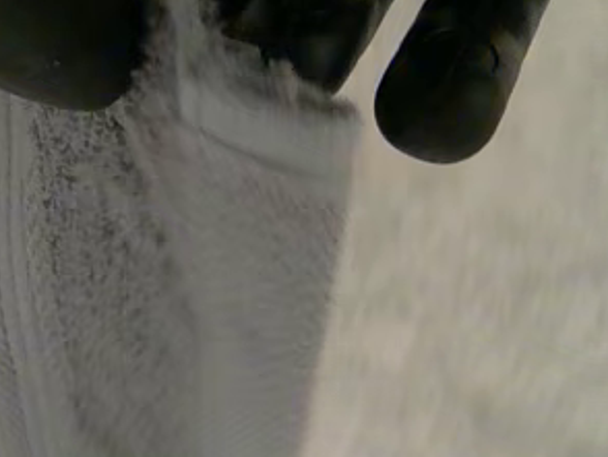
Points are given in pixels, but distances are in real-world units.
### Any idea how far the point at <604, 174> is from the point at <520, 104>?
74 mm

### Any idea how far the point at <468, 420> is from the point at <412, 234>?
141 mm

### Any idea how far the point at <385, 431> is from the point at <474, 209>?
180 mm

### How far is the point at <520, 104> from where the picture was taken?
603 mm

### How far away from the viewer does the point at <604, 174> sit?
595 mm

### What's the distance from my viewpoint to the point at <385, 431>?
644 mm

